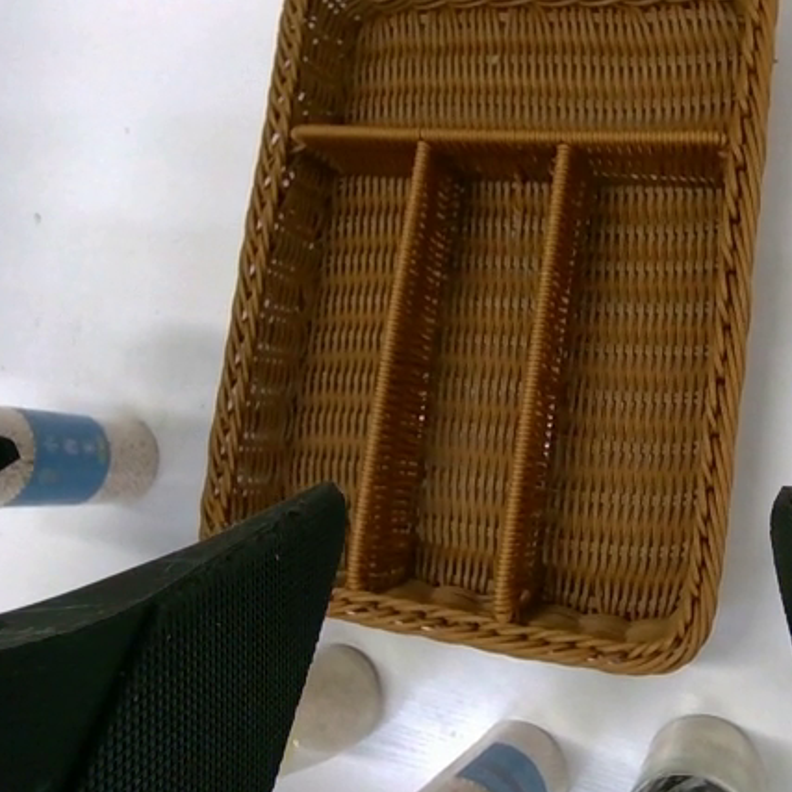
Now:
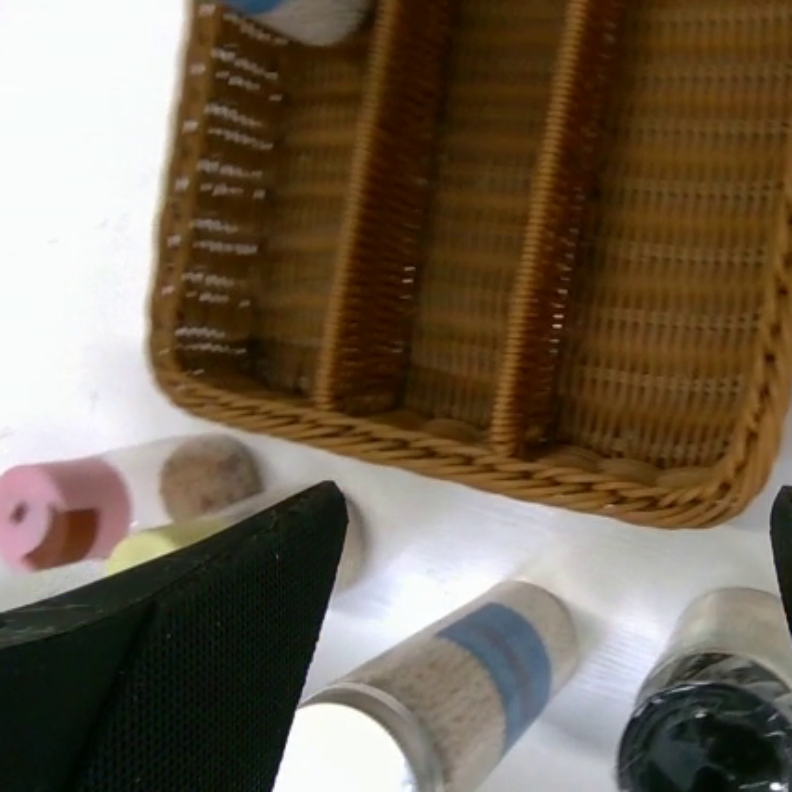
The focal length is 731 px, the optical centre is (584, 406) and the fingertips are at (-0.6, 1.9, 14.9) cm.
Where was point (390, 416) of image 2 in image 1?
[405, 588]
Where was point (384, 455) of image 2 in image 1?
[405, 626]
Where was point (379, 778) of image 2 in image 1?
out of view
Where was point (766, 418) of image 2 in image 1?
[705, 585]
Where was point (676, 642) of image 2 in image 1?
[648, 767]
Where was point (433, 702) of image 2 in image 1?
out of view
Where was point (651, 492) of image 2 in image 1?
[622, 647]
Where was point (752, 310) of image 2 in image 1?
[690, 491]
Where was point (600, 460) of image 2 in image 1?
[579, 617]
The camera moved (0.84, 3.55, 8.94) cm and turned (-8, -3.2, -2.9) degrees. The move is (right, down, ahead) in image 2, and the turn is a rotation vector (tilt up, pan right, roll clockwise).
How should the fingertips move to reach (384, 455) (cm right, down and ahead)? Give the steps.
In image 1: (405, 626)
Lens distortion: small
Corrected for the turn = (405, 626) rotated by (8, 3.2, 2.9) degrees = (445, 509)
Parallax in x = 445 - 384 = 61 px
Pixels from centre = 445 - 584 = -139 px
Depth = (focal length * move right - pixels from centre * move ahead) / parallax = (731 * 0.84 - (-139) * 8.94) / 61 = (614.04 - (-1242.66)) / 61 = 1856.7 / 61 = 30.4 cm
Right of the camera = (x - centre x) * depth / focal length = (384 - 584) * 30.4 / 731 = -8.3 cm
Down from the camera = (y - centre y) * depth / focal length = (455 - 406) * 30.4 / 731 = 2.0 cm
From the fingertips = (right, down, depth) - fingertips = (-8.3, 2.0, 30.4) - (-0.6, 1.9, 14.9) = (-7.7, 0.1, 15.5) cm
Between the fingers? no
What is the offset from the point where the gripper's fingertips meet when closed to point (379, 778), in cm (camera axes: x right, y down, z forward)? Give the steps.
In image 1: out of view, so can't triangulate
Depth ~ 20.7 cm
Right of the camera ~ -5.9 cm
Down from the camera ~ 10.7 cm
From the fingertips = (right, down, depth) - fingertips = (-5.9, 10.7, 20.7) - (-0.6, 1.9, 14.9) = (-5.3, 8.8, 5.8) cm
Between the fingers? no
